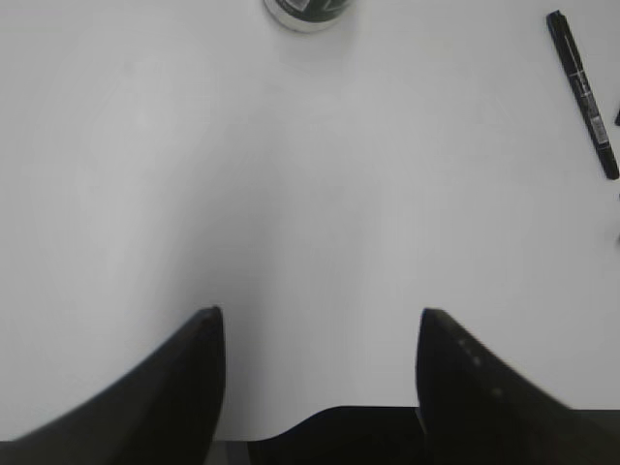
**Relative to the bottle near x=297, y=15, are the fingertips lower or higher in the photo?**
Lower

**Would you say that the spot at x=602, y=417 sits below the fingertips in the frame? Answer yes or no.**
Yes

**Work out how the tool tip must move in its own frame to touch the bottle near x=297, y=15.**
Left 1.2cm, up 8.5cm, forward 20.9cm

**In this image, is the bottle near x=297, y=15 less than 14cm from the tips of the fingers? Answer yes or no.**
No

